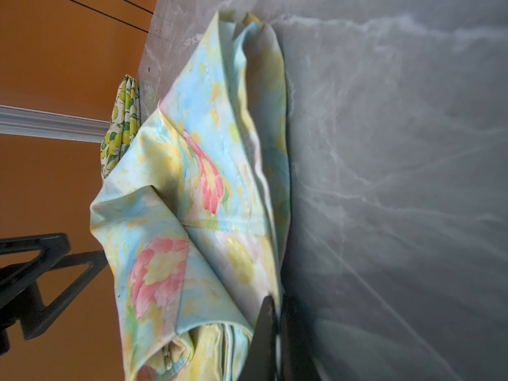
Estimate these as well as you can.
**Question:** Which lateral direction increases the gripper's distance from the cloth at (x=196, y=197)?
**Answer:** right

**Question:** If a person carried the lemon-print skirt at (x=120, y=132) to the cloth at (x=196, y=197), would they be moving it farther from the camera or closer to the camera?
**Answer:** closer

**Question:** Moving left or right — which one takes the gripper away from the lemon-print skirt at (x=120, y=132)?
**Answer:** right

